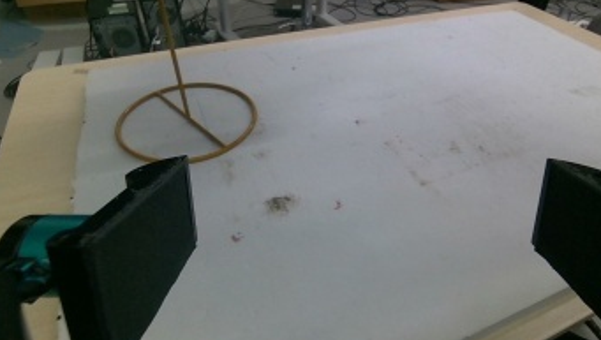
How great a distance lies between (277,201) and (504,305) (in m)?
0.21

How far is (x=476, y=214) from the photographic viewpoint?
1.158 feet

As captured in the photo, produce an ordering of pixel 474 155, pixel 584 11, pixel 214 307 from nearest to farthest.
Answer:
pixel 214 307 → pixel 474 155 → pixel 584 11

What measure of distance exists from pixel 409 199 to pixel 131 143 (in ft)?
1.00

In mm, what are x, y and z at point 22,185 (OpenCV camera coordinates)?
(-279, 16, 403)

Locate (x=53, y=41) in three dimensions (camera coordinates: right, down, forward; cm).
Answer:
(-132.7, -69.6, 211.9)

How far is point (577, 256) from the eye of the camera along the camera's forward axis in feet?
0.26

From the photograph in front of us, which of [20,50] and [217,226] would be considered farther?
[20,50]

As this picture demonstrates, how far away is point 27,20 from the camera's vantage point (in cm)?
233.0

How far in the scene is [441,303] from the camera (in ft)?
0.95

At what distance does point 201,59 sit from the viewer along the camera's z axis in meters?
0.58

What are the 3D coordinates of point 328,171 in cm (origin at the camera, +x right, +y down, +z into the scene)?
(3.0, 0.2, 39.8)

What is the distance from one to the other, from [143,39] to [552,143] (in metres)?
1.55

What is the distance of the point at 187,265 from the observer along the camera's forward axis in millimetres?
320

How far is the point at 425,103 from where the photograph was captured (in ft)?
1.61

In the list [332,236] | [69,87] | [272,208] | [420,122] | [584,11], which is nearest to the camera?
[332,236]

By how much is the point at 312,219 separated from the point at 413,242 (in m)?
0.09

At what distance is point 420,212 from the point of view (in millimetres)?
356

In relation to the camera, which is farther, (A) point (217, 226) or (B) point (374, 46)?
(B) point (374, 46)

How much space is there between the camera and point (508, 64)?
57.6 centimetres

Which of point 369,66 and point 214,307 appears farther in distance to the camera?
point 369,66

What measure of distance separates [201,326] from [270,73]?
370mm

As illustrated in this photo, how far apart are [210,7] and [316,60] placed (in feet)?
6.92
